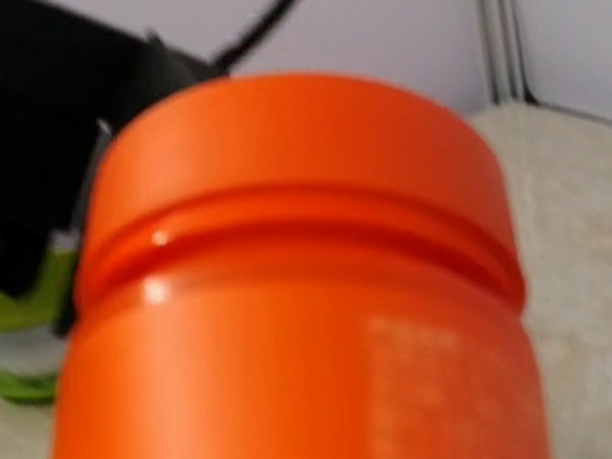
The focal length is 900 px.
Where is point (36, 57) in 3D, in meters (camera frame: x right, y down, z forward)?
(-0.053, -0.034, 0.173)

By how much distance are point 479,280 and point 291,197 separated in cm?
2.0

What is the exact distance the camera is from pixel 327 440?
66 millimetres

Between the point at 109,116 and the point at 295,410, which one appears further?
the point at 109,116

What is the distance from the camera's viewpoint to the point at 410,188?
82mm

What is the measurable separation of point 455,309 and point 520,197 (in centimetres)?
69.4

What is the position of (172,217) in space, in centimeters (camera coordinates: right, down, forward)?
(-1.2, -0.1, 8.2)

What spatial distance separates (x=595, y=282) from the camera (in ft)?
1.974

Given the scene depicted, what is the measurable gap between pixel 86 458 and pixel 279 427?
1.8cm

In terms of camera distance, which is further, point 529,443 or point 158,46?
point 158,46

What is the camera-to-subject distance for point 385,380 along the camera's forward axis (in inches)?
2.77

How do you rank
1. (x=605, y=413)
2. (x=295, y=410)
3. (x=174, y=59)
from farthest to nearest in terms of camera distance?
(x=605, y=413), (x=174, y=59), (x=295, y=410)

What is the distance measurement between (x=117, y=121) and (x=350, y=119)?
4.52 inches

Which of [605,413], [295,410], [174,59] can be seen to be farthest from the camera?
[605,413]

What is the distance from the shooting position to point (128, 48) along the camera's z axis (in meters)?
0.189

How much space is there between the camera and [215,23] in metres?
0.855

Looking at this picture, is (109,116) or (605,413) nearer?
(109,116)

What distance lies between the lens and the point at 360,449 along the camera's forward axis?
0.066m

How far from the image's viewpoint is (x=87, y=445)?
0.242 feet

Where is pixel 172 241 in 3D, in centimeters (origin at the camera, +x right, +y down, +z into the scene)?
(-1.2, 0.1, 8.0)

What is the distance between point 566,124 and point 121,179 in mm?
848

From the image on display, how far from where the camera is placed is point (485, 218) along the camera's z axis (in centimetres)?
8.7
